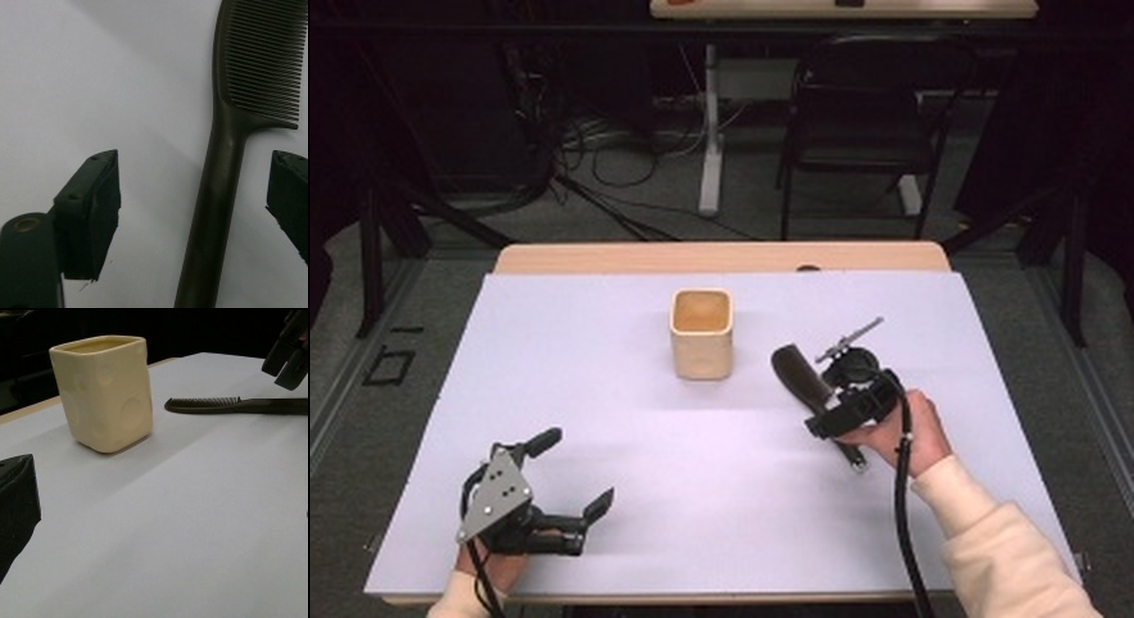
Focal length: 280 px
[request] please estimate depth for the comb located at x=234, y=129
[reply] Somewhere near 14.0 centimeters.
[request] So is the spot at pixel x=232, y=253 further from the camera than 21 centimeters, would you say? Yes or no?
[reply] No
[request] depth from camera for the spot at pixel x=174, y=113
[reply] Its depth is about 15.6 centimeters.
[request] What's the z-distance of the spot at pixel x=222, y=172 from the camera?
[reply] Looks like 13.5 centimeters.
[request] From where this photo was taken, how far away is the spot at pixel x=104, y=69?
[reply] Approximately 16.5 centimeters.
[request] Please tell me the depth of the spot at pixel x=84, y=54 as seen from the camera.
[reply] Around 16.7 centimeters.
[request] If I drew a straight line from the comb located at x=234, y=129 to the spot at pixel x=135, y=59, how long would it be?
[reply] About 7.1 centimeters, straight-line.
